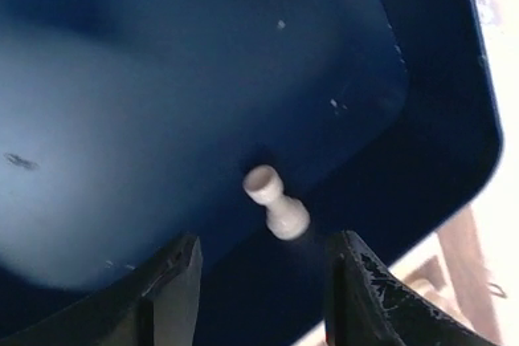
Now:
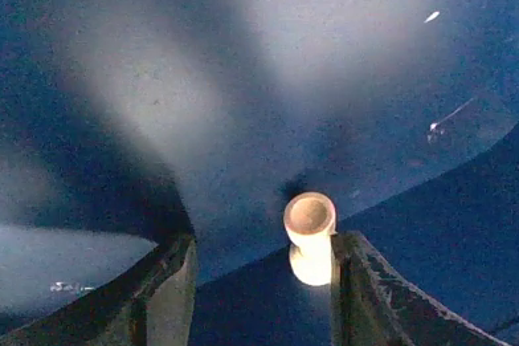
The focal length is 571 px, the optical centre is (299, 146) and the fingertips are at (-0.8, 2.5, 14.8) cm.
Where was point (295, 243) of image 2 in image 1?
[260, 203]
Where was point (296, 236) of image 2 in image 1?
[254, 196]
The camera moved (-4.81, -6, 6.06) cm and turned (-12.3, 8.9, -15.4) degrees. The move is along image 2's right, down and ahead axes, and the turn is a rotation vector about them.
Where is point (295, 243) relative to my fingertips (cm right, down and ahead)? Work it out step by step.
Same point in image 1: (260, 203)
Lens distortion: small
With the camera's turn undone = (260, 203) rotated by (12.3, -8.9, 15.4) degrees = (172, 56)
Disparity in y = 56 - 243 = -187 px
Pixels from centre = 56 - 146 = -90 px
Depth = (focal length · move down - pixels from centre · move ahead) / disparity = (571 · (-6) - (-90) · 6.06) / (-187) = (-3426 - (-545.4)) / (-187) = -2880.6 / (-187) = 15.4 cm
Right of the camera = (x - centre x) · depth / focal length = (295 - 299) · 15.4 / 571 = -0.1 cm
Down from the camera = (y - centre y) · depth / focal length = (243 - 146) · 15.4 / 571 = 2.6 cm
From the fingertips = (right, down, depth) - fingertips = (-0.1, 2.6, 15.4) - (-0.8, 2.5, 14.8) = (0.7, 0.1, 0.6) cm
Between the fingers? yes
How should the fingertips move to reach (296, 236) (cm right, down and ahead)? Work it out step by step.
Same point in image 1: (254, 196)
Lens distortion: small
With the camera's turn undone = (254, 196) rotated by (12.3, -8.9, 15.4) degrees = (168, 47)
Disparity in y = 47 - 236 = -189 px
Pixels from centre = 47 - 146 = -99 px
Depth = (focal length · move down - pixels from centre · move ahead) / disparity = (571 · (-6) - (-99) · 6.06) / (-189) = (-3426 - (-599.94)) / (-189) = -2826.06 / (-189) = 15.0 cm
Right of the camera = (x - centre x) · depth / focal length = (296 - 299) · 15.0 / 571 = -0.1 cm
Down from the camera = (y - centre y) · depth / focal length = (236 - 146) · 15.0 / 571 = 2.4 cm
From the fingertips = (right, down, depth) - fingertips = (-0.1, 2.4, 15.0) - (-0.8, 2.5, 14.8) = (0.7, -0.1, 0.2) cm
Between the fingers? yes
